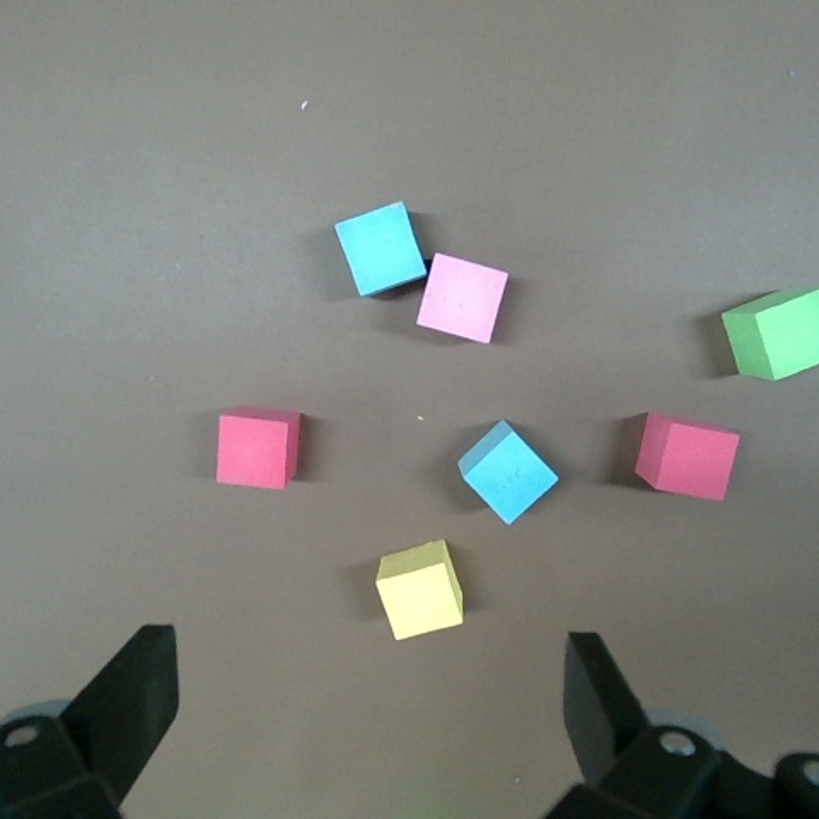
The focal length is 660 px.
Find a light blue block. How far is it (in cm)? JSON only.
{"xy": [500, 468], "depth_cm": 56.3}
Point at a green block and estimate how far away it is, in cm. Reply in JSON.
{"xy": [780, 333], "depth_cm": 54.4}
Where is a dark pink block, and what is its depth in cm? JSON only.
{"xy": [258, 439], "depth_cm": 56.2}
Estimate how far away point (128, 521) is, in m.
0.636
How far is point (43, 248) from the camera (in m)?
0.596
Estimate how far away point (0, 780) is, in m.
0.094
